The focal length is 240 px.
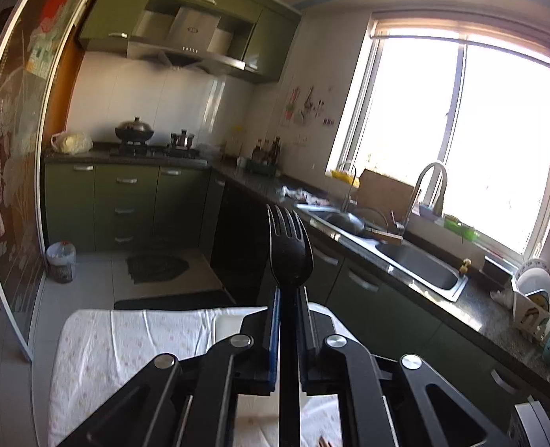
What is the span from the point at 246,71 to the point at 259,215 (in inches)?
53.38

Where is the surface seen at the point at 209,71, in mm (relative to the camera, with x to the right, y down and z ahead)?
(-597, -1356, 1802)

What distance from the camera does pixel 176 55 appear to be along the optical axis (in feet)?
4.567

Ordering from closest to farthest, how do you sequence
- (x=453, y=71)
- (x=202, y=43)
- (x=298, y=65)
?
(x=453, y=71)
(x=202, y=43)
(x=298, y=65)

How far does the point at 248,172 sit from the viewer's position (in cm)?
181.6

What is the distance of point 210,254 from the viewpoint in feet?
5.770

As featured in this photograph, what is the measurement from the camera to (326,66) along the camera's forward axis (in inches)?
61.97

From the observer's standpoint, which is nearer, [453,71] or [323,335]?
[323,335]

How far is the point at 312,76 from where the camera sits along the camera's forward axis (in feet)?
5.534

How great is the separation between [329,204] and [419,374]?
1.356 metres

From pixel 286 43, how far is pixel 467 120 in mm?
1640

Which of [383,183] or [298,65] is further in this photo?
[298,65]

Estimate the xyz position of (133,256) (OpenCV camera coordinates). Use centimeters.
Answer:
(-112.0, 24.8, 167.1)

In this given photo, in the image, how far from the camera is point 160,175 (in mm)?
1537

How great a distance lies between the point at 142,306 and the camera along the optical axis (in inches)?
49.88

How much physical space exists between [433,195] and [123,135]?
2052 millimetres

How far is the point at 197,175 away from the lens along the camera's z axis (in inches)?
67.10
